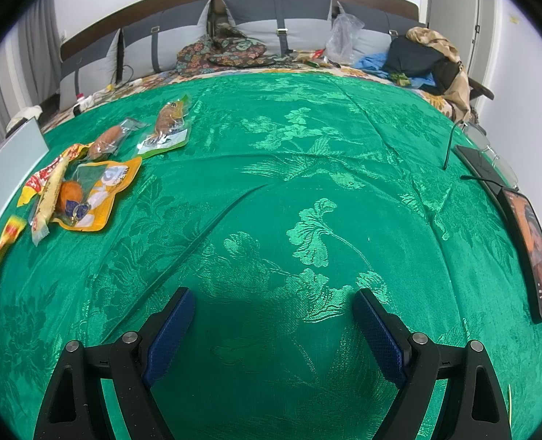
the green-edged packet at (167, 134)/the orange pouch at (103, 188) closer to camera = the orange pouch
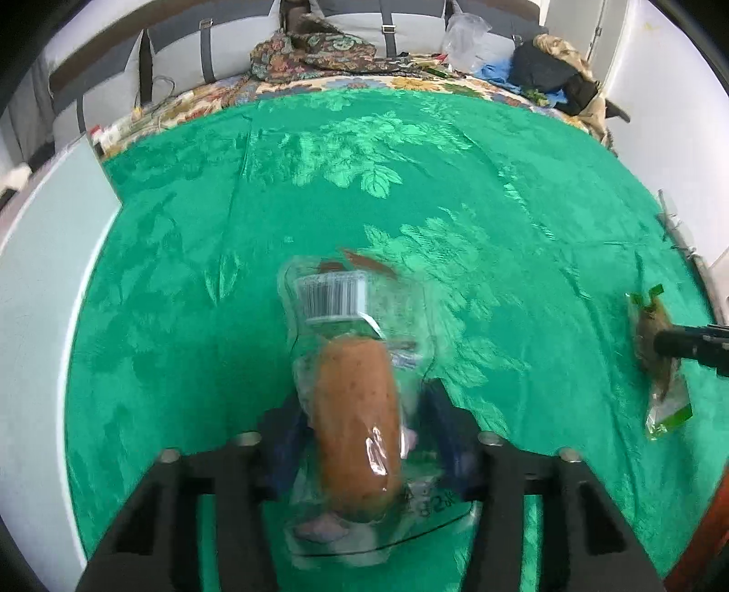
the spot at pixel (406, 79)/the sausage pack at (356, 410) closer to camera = the sausage pack at (356, 410)
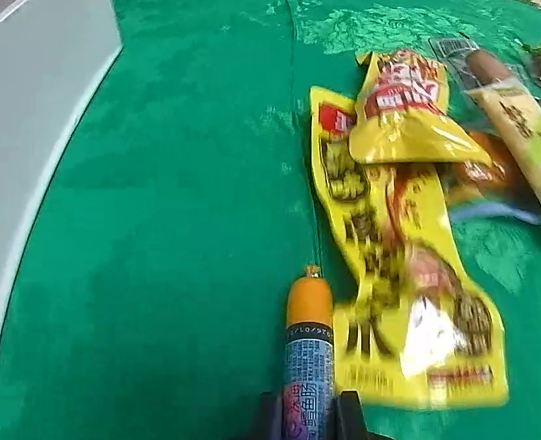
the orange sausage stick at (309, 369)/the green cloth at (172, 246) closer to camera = the orange sausage stick
